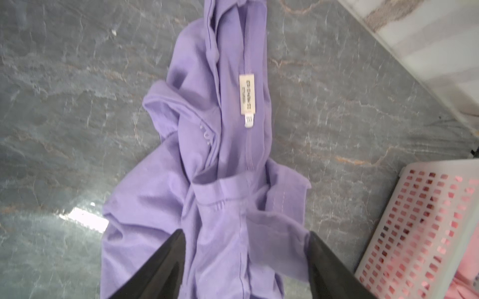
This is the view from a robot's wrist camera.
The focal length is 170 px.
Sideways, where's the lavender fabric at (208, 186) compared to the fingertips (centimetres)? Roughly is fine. The lateral move that lines the hand up with the lavender fabric at (208, 186) is 3 centimetres left.
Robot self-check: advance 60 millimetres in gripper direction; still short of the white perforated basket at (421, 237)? Yes
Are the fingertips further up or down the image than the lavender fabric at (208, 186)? The fingertips are further down in the image.
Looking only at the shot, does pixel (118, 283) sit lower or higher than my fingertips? In the shot, pixel (118, 283) appears lower than the fingertips.
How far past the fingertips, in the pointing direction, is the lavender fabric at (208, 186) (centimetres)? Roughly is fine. Moving straight along its axis, the tool tip reaches the level of the lavender fabric at (208, 186) after 6 centimetres.
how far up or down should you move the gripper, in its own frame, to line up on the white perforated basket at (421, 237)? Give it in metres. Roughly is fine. The up/down move of the end effector in its own frame that lines it up with the white perforated basket at (421, 237) is 0.11 metres down.
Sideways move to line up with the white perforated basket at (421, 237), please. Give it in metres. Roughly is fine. Compared with the fingertips, the white perforated basket at (421, 237) sits off to the side by 0.23 metres right.
